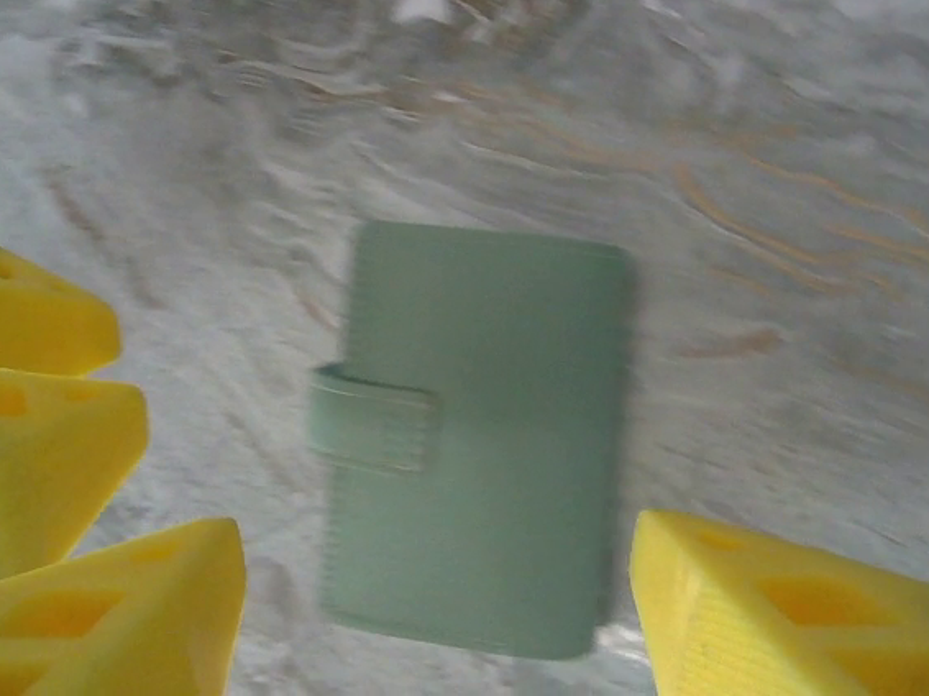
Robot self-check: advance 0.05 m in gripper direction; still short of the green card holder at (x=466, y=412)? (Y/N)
Y

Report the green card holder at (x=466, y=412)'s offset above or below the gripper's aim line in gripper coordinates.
0.020 m down

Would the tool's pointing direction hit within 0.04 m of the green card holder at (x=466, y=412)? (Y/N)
Y

